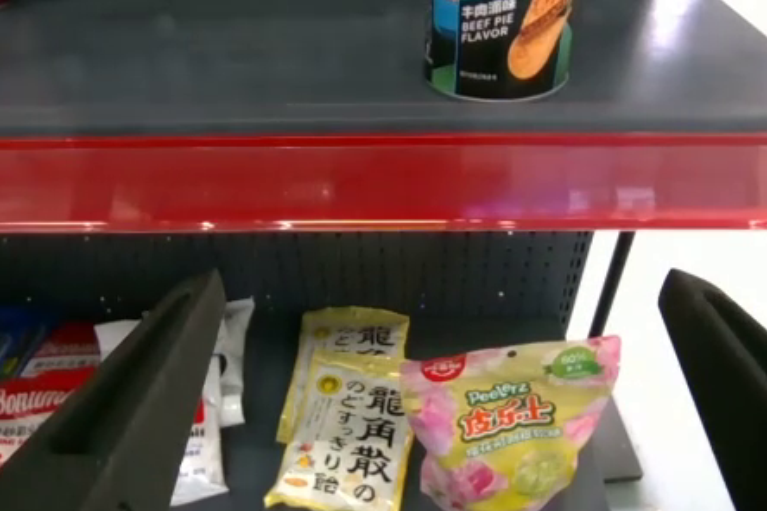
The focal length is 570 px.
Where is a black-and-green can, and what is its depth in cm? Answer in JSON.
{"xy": [501, 40], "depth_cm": 22.7}
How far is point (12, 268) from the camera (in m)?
0.727
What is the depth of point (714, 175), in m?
0.238
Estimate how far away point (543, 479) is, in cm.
53.2
